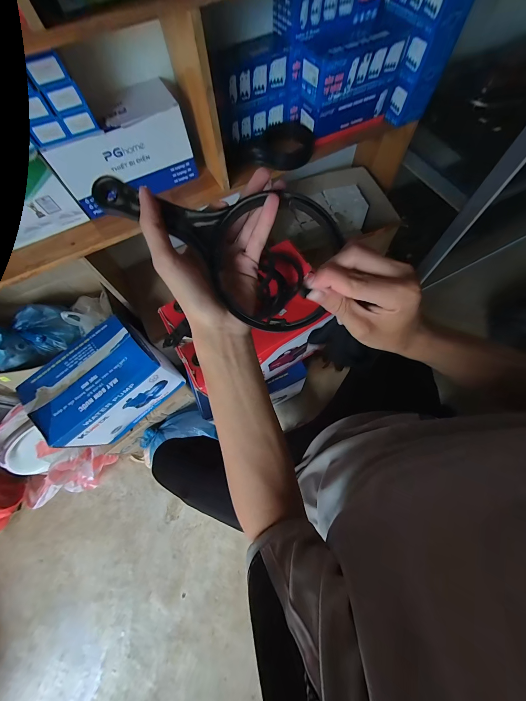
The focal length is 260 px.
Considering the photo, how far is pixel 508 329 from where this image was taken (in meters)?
1.019

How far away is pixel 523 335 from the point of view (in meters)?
1.000

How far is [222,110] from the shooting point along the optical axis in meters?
0.595

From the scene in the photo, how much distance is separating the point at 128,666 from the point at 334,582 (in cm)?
117.5

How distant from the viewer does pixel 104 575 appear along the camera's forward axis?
0.912 metres

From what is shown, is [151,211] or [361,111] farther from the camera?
[361,111]

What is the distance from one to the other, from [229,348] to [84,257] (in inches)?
22.37

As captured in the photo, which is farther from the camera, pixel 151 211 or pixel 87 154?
pixel 87 154

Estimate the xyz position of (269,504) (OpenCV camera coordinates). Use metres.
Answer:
(0.006, 0.156, 0.261)

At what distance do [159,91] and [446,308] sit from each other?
133.5 centimetres

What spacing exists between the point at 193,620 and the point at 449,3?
170.7 cm

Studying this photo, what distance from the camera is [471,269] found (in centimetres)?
121.7

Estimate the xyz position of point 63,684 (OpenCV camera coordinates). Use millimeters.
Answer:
(-638, 1071, 827)

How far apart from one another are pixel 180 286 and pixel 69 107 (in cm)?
52.9

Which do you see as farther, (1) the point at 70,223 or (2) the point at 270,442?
(1) the point at 70,223

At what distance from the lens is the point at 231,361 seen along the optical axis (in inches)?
10.18

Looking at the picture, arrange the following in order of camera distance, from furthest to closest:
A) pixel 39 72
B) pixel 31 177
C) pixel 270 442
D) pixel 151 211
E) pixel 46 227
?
pixel 46 227, pixel 31 177, pixel 39 72, pixel 270 442, pixel 151 211

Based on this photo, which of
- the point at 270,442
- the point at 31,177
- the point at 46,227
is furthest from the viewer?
the point at 46,227

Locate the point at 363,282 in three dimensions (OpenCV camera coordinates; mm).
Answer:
(81, -55, 210)

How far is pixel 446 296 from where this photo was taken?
122.7 centimetres

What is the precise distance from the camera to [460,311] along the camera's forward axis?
122.4 cm

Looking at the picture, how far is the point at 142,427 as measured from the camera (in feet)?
2.973

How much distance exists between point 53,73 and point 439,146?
1.010m
